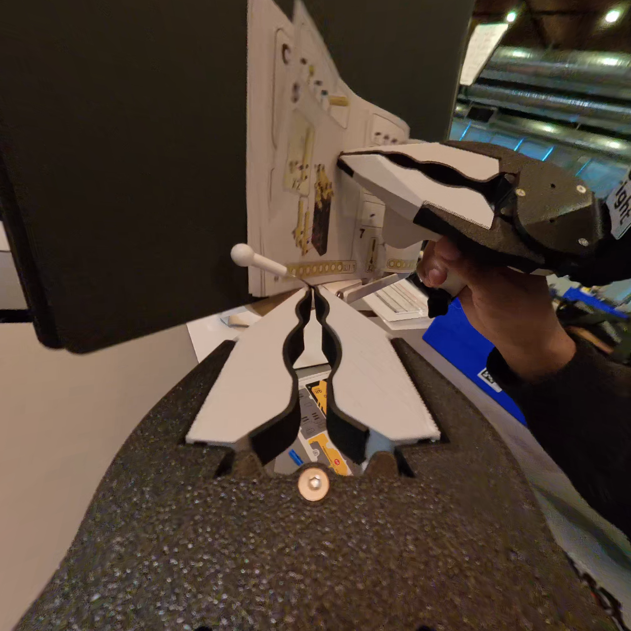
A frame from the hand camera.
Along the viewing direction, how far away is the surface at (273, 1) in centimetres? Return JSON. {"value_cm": 11.4}
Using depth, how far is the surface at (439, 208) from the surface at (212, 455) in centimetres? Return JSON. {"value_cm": 16.2}
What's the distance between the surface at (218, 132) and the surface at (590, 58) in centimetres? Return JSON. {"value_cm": 563.7}
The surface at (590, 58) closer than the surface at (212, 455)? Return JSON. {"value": false}
